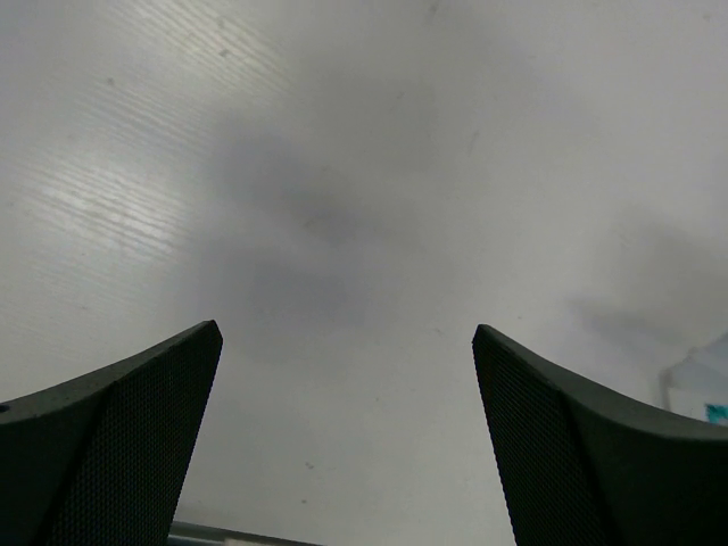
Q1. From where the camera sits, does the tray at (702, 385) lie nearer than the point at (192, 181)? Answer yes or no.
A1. No

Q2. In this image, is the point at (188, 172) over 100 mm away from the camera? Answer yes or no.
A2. Yes

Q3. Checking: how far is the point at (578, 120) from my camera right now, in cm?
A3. 33 cm

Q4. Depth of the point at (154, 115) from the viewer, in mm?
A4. 259 mm

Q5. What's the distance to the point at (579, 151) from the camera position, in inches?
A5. 14 in

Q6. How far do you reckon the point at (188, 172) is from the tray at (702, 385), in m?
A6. 0.50 m

